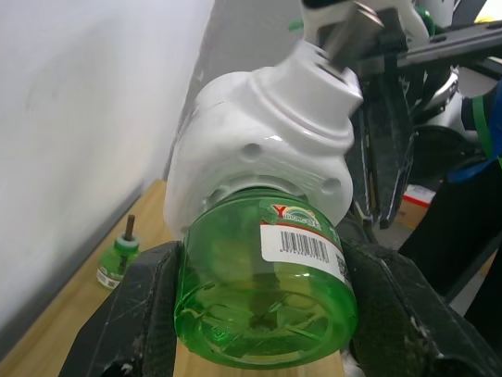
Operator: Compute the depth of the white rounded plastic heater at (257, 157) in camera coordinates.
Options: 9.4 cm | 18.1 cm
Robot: 9.4 cm
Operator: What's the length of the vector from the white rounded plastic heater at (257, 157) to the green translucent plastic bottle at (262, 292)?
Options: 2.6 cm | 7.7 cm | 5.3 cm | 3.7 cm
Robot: 3.7 cm
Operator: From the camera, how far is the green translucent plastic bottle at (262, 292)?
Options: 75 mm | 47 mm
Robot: 75 mm
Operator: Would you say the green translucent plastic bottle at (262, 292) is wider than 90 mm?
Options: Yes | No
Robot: No
